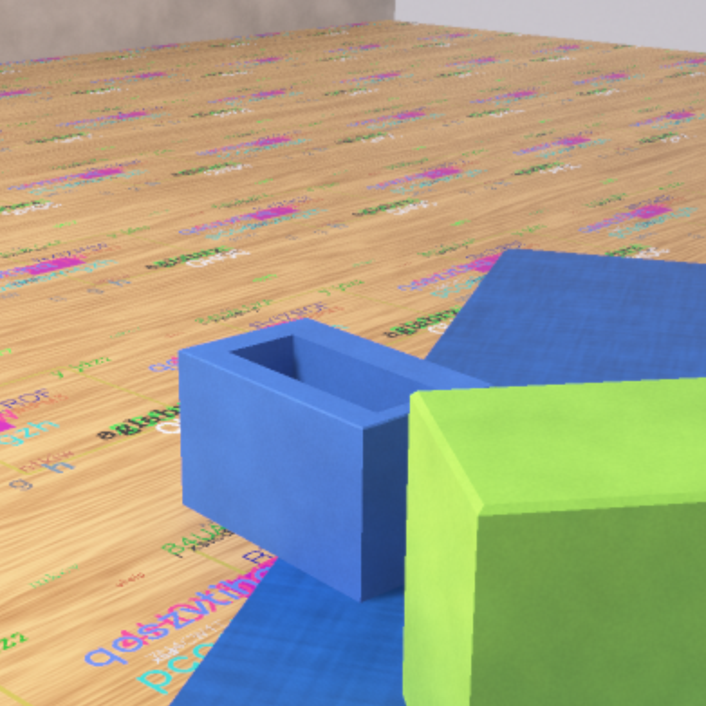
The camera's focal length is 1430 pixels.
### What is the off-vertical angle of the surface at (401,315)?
roughly 90°

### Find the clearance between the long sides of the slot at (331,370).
roughly 2.5cm

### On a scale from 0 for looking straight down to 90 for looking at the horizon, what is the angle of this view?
roughly 71°

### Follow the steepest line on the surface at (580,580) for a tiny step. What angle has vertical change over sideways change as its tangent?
roughly 90°

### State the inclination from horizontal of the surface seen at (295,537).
roughly 90°

